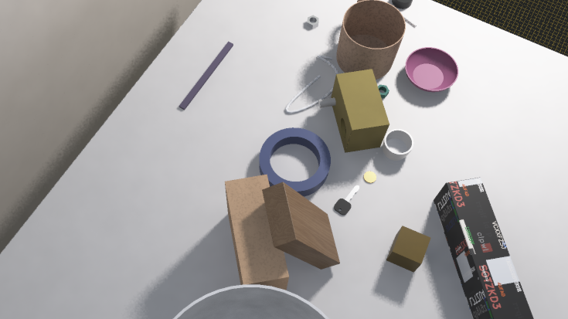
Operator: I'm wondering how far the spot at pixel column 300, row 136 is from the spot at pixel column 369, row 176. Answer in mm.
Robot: 121
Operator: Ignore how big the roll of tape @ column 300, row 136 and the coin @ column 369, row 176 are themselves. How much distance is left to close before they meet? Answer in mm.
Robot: 53
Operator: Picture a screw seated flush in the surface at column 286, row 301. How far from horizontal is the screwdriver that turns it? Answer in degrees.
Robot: 3
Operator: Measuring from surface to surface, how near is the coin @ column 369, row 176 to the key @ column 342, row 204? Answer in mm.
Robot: 14
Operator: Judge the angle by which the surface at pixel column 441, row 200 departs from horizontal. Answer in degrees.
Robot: 90
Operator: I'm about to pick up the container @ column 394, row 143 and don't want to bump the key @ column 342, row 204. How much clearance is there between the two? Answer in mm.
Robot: 67
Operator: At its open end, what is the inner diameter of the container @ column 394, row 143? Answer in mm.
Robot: 39
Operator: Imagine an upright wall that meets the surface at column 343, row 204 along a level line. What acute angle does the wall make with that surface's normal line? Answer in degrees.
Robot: 0
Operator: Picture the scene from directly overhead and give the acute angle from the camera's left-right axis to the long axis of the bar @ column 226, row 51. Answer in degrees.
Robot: 60
